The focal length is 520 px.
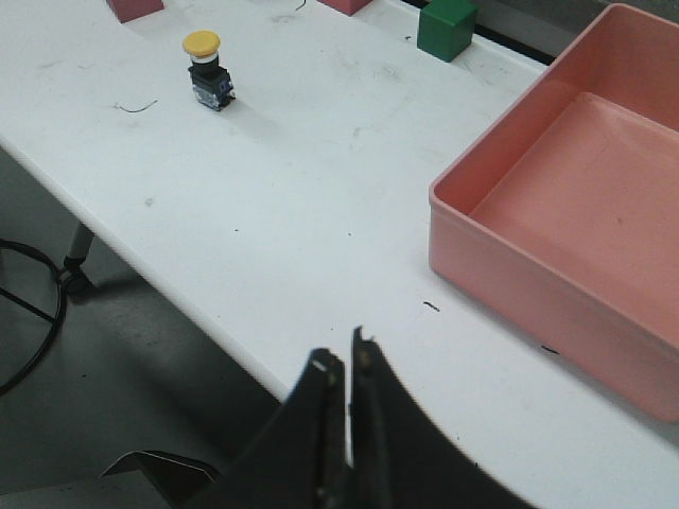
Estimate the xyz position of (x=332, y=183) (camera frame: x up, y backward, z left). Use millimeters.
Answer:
(58, -522, 4)

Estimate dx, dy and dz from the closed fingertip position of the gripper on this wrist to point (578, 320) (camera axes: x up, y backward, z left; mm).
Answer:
(-22, -243, -163)

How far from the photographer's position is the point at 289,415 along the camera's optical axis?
0.08 meters

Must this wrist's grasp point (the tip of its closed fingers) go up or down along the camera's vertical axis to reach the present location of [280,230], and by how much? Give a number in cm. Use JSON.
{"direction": "up", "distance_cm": 4.3}

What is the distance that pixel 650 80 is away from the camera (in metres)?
0.52

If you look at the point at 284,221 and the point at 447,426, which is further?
the point at 284,221

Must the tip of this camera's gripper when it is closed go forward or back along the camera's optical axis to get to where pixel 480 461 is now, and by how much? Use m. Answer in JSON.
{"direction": "forward", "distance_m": 0.255}

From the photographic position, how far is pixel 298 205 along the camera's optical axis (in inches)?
19.94

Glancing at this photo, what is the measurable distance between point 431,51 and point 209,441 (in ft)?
2.91

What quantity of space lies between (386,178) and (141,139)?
0.868ft

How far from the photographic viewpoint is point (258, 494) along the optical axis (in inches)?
2.48

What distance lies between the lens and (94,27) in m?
0.67

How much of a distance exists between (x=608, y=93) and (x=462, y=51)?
170 millimetres

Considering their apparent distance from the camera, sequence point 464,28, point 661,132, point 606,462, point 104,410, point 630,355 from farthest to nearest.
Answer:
point 104,410 → point 464,28 → point 661,132 → point 606,462 → point 630,355

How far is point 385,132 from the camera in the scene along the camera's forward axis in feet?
1.84

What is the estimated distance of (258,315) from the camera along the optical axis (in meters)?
0.44

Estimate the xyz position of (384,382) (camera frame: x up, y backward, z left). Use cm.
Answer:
(-2.5, -9.3, -0.9)

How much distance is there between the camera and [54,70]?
626mm

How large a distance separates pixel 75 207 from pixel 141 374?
77.8cm

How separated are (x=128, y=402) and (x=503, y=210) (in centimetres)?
97.8

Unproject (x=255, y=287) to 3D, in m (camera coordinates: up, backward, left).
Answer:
(-0.040, -0.454, 0.071)

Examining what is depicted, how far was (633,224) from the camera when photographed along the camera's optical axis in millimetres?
477

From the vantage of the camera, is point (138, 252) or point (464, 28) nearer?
point (138, 252)

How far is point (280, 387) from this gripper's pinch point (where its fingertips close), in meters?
0.30

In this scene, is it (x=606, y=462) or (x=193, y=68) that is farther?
(x=193, y=68)

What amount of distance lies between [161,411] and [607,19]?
1070mm

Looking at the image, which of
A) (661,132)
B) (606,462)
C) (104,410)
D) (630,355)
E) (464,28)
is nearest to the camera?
(630,355)
